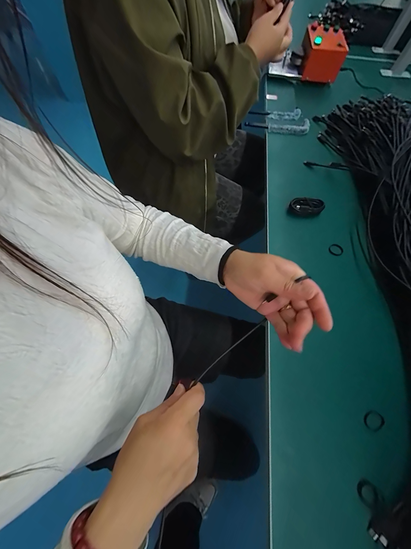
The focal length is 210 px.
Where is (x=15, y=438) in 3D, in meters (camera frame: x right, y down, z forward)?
(-0.128, 0.110, 0.143)

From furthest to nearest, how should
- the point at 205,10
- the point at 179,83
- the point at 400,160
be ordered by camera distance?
the point at 400,160 > the point at 205,10 > the point at 179,83

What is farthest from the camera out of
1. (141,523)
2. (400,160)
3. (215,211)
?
(215,211)

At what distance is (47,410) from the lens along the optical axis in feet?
0.510

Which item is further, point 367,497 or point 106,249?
point 367,497

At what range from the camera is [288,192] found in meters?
0.531

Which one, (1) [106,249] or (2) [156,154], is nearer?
(1) [106,249]

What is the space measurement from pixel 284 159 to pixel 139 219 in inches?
17.60

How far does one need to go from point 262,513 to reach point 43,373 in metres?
0.831

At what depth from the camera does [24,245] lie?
6.47 inches

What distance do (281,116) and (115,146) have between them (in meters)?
0.461

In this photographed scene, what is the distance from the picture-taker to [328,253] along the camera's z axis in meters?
0.467

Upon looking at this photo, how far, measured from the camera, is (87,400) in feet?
0.563

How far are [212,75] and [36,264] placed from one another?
463 mm

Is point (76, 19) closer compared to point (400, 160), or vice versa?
point (76, 19)

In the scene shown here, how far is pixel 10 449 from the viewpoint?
14.0cm

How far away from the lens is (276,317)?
10.46 inches

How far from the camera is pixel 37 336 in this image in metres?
0.166

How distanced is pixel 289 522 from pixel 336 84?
106.9 centimetres

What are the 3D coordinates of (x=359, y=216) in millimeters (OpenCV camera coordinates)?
(333, -124, 457)

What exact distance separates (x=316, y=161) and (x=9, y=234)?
0.610 metres

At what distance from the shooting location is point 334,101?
0.633m

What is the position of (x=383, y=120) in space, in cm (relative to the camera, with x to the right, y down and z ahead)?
(43.9, -38.0, 52.3)
